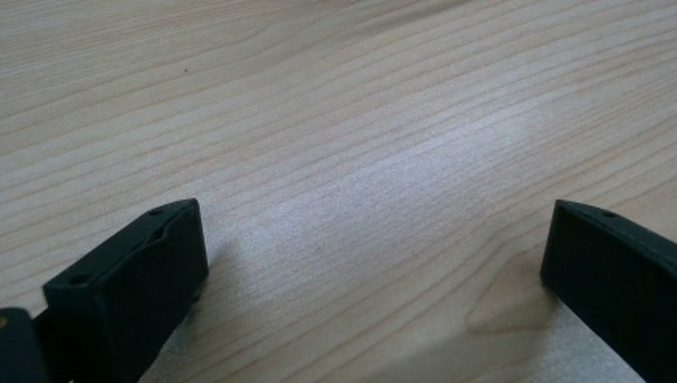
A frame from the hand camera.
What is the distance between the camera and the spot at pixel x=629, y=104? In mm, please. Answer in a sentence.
The range from the camera to the spot at pixel x=629, y=104 is 126 mm.
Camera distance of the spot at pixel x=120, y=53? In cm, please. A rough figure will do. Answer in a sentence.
The camera sees the spot at pixel x=120, y=53 at a depth of 13 cm.
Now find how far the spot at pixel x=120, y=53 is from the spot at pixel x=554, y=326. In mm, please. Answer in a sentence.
Taking depth into account, the spot at pixel x=554, y=326 and the spot at pixel x=120, y=53 are 175 mm apart.
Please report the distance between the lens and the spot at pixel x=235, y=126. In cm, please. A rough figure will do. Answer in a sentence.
The spot at pixel x=235, y=126 is at a depth of 12 cm.
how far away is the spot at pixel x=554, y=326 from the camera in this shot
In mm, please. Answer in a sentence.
The spot at pixel x=554, y=326 sits 92 mm from the camera.
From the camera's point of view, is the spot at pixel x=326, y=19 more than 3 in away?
Yes
